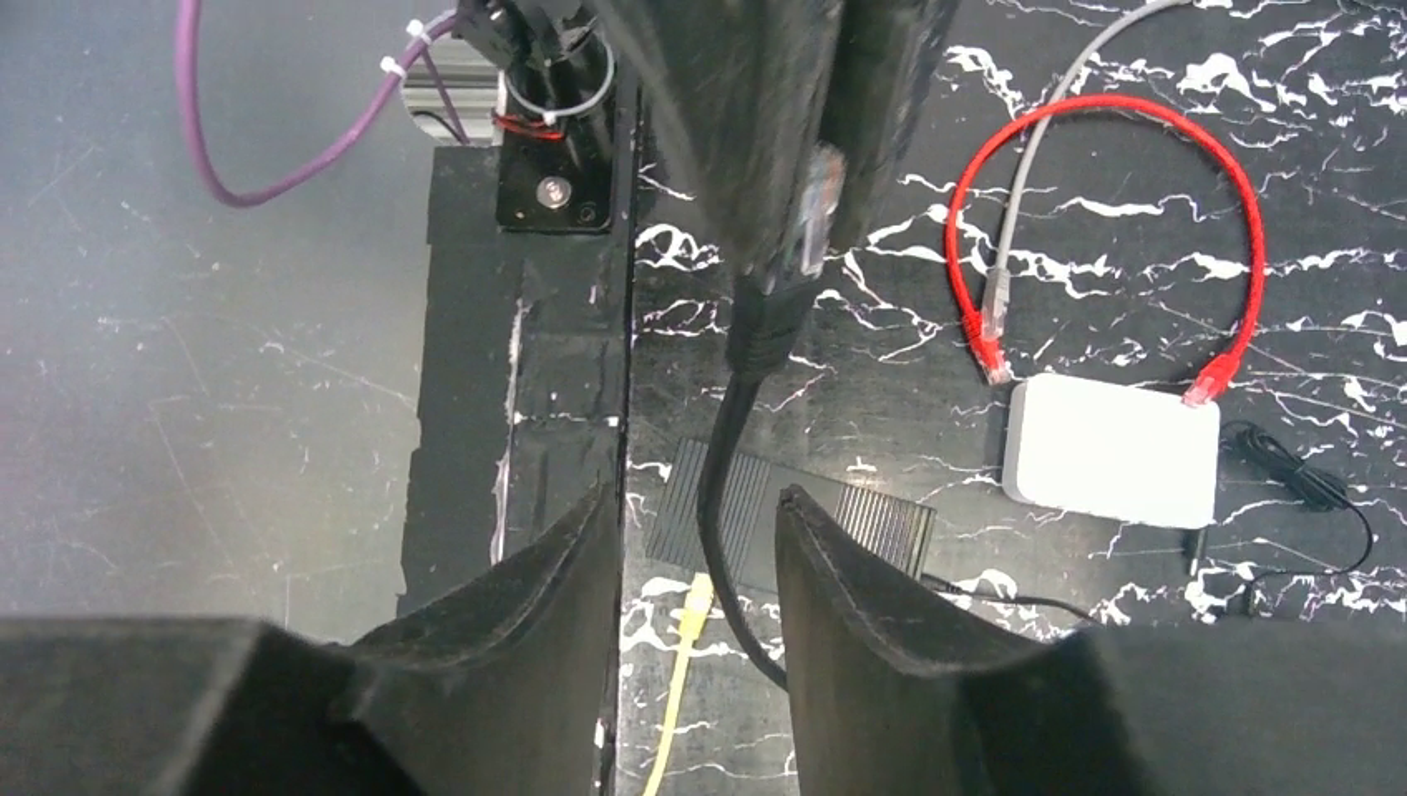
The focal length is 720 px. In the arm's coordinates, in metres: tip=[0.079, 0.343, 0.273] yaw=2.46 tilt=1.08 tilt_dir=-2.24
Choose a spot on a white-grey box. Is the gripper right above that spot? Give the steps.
White-grey box: at (1107, 446)
Spot straight below the gripper: (695, 532)
Gap right in the picture ≈ 0.220 m
Gap up in the picture ≈ 0.041 m
Picture right, in the arm's axes = (cos(yaw), sin(yaw)) = (cos(2.46), sin(2.46)) = (-0.777, 0.630)
Picture up, in the arm's axes = (-sin(yaw), cos(yaw)) = (-0.630, -0.777)
Move = gap right × picture right + gap up × picture up = 0.220 × (-0.777, 0.630) + 0.041 × (-0.630, -0.777) = (-0.197, 0.107) m
New position = tip + move = (0.079, 0.343) + (-0.197, 0.107) = (-0.118, 0.450) m
Length of the move = √((-0.197)² + 0.107²) = 0.224 m
Lined up (within 0.02 m)? 0.224 ≥ 0.02, so no
